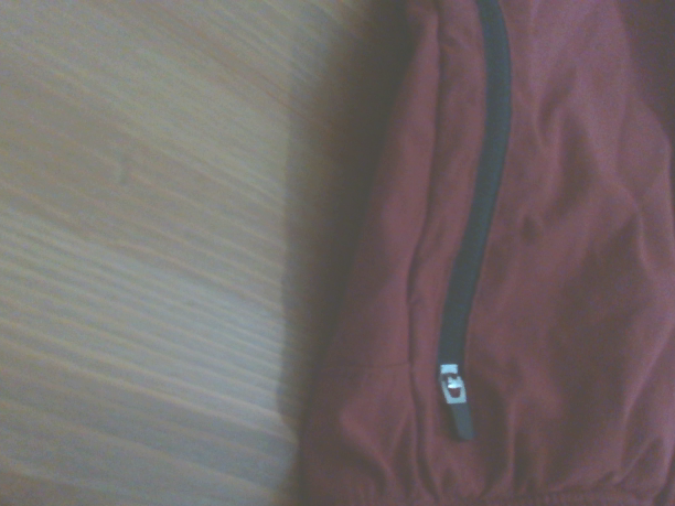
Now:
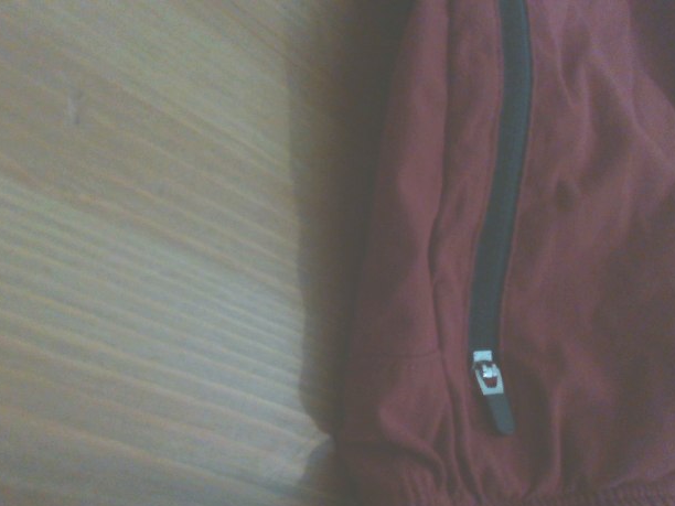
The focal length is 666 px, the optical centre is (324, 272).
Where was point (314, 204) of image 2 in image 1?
[319, 241]
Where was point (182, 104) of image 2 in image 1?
[208, 159]
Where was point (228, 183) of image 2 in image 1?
[244, 225]
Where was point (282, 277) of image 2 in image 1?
[287, 304]
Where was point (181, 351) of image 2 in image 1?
[198, 366]
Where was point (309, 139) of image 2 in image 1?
[316, 184]
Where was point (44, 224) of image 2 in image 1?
[92, 262]
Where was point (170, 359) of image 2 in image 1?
[189, 373]
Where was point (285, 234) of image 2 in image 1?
[291, 267]
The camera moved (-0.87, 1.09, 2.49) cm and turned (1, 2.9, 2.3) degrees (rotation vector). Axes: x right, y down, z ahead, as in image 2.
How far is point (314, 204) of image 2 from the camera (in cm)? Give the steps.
Match in image 1: (319, 241)
Lens distortion: small
Corrected for the turn = (319, 241) rotated by (-1, -2.9, -2.3) degrees = (284, 254)
Disparity in y = 254 − 204 = 50 px
Pixels from centre = 254 − 272 = -18 px
Depth = (focal length × move down − pixels from centre × move ahead) / disparity = (666 × 1.09 − (-18) × 2.49) / 50 = (725.94 − (-44.82)) / 50 = 770.76 / 50 = 15.4 cm
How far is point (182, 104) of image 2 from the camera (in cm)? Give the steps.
Match in image 1: (208, 159)
Lens distortion: small
Corrected for the turn = (208, 159) rotated by (-1, -2.9, -2.3) degrees = (169, 175)
Disparity in y = 175 − 104 = 71 px
Pixels from centre = 175 − 272 = -97 px
Depth = (focal length × move down − pixels from centre × move ahead) / disparity = (666 × 1.09 − (-97) × 2.49) / 71 = (725.94 − (-241.53)) / 71 = 967.47 / 71 = 13.6 cm
